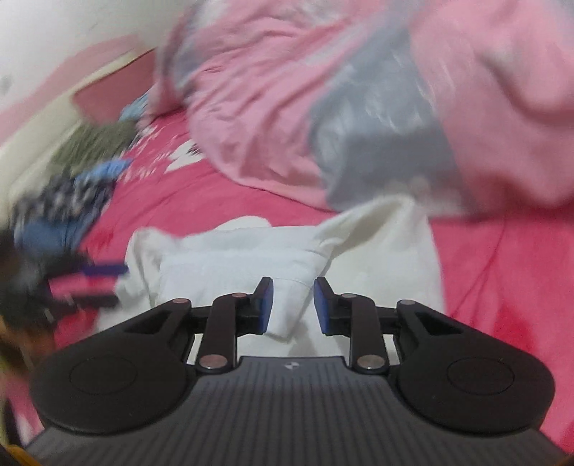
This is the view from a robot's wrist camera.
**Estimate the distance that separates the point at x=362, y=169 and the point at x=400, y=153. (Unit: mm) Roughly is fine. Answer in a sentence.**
It's about 44 millimeters.

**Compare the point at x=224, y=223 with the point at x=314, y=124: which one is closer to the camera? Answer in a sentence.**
I'd say the point at x=314, y=124.

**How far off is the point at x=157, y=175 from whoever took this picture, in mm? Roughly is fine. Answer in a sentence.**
It's roughly 561 millimeters from the lens.

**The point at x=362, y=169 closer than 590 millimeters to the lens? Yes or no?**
yes

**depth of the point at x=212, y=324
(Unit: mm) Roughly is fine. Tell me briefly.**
Roughly 75 millimeters.

